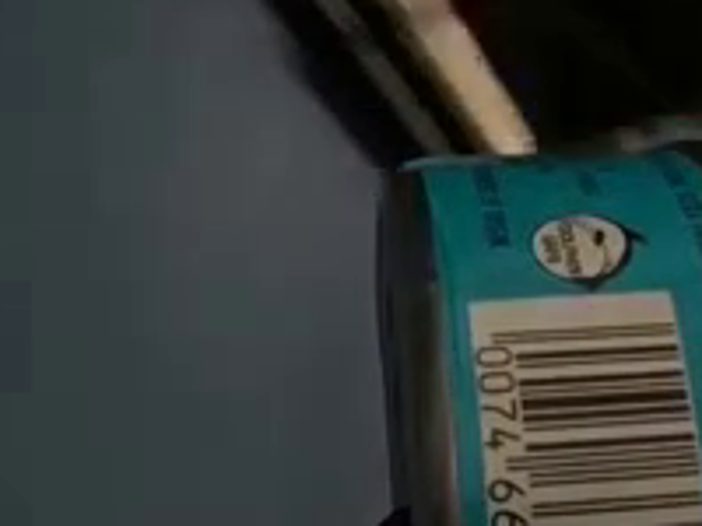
which nearer point [159, 320] vs point [510, 254] = point [510, 254]
point [64, 96] compared to point [426, 471], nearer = point [426, 471]
estimated 3D distance, point [426, 471] to point [159, 320] (cm) = 29.6
